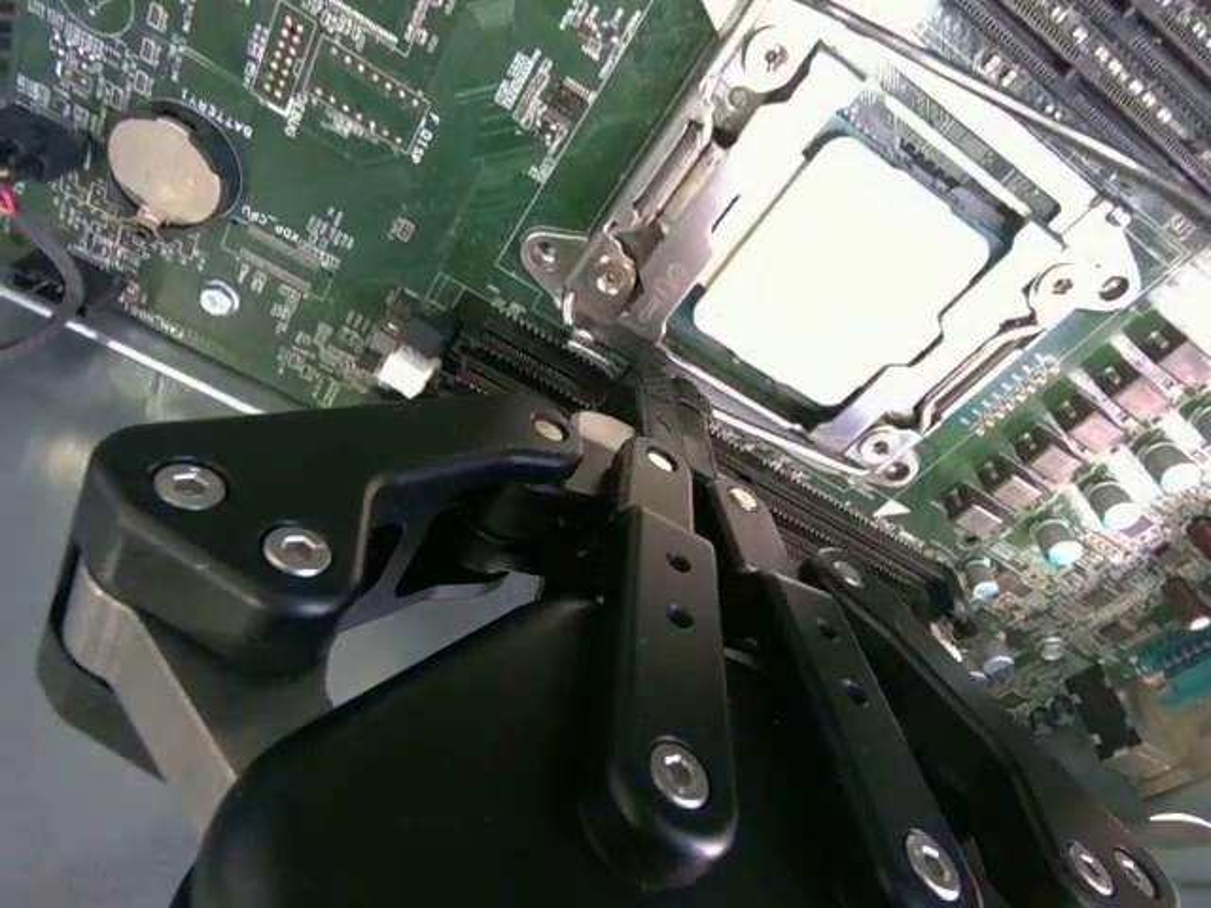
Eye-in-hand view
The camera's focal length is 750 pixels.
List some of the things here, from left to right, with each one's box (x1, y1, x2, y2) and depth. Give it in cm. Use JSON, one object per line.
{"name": "green motherboard", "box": [9, 0, 1211, 717], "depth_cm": 13.5}
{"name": "silver CPU processor", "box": [522, 0, 1141, 486], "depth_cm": 13.2}

